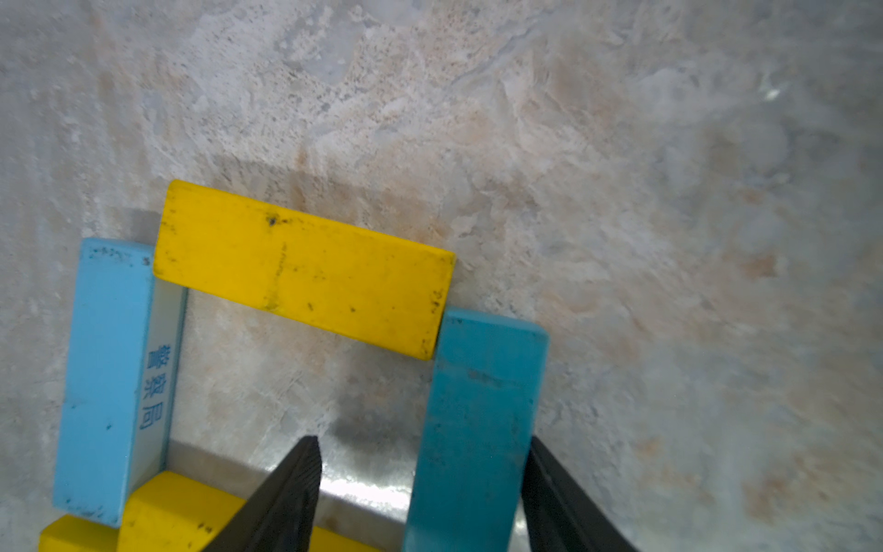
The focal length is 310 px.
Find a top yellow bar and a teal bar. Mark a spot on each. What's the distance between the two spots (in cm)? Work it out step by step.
Top yellow bar: at (301, 267), depth: about 9.1 cm
Teal bar: at (477, 430), depth: about 8.6 cm
Gap across the image: about 6.6 cm
Depth gap = 9.1 - 8.6 = 0.5 cm
Distance = sqrt(gap across the image^2 + depth gap^2) = sqrt(6.6^2 + 0.5^2) = 6.6 cm
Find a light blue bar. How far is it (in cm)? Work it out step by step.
Position in the image: (109, 377)
Edges: (100, 523), (138, 243)
Size in pixels = sqrt((138 - 100)^2 + (523 - 243)^2) = 283 px
True size: about 8.9 cm
Distance = focal length * true size / size in pixels = 310 * 8.9 / 283 = 9.7 cm
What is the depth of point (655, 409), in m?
0.093
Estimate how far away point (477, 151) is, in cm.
9.8
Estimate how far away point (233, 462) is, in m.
0.112
